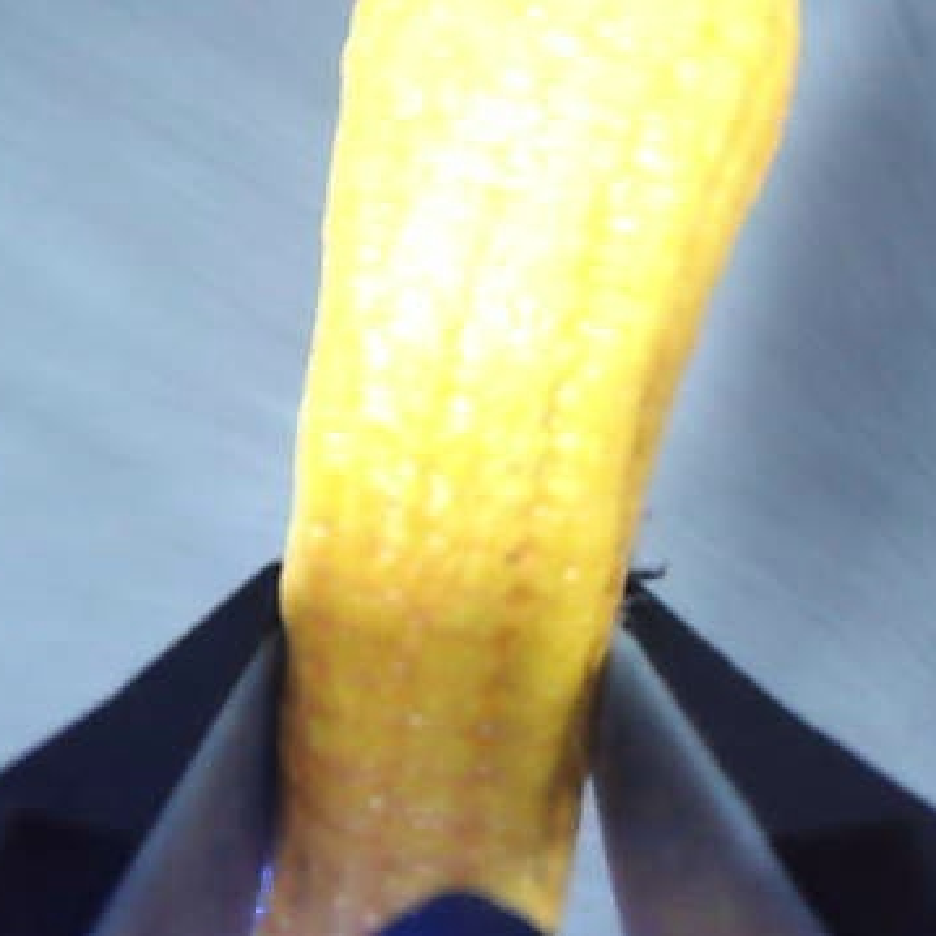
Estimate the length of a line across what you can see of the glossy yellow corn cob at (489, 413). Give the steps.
Actual size: about 3.3 cm
Edges: (305, 387), (658, 437)
Apparent size = sqrt((658 - 305)^2 + (437 - 387)^2) = 357 px
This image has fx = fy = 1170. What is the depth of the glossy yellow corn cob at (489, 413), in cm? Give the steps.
Distance = focal length * actual size / apparent size = 1170 * 3.3 / 357 = 10.8 cm
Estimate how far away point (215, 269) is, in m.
0.288
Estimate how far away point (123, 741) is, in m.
0.092
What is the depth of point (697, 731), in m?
0.098
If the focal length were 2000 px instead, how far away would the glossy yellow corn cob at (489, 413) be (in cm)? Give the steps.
Distance = focal length * actual size / apparent size = 2000 * 3.3 / 357 = 18.5 cm
